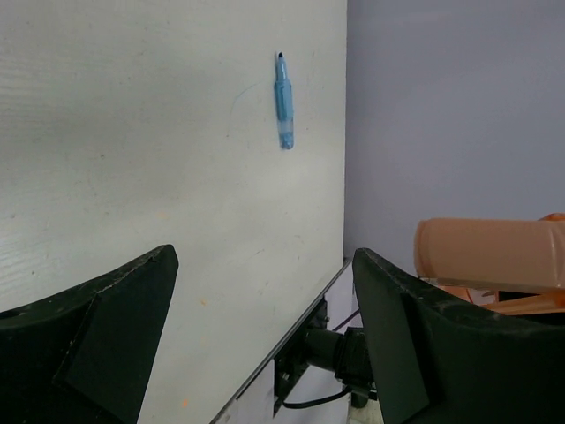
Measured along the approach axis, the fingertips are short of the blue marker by 30.2 cm.
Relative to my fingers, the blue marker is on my right.
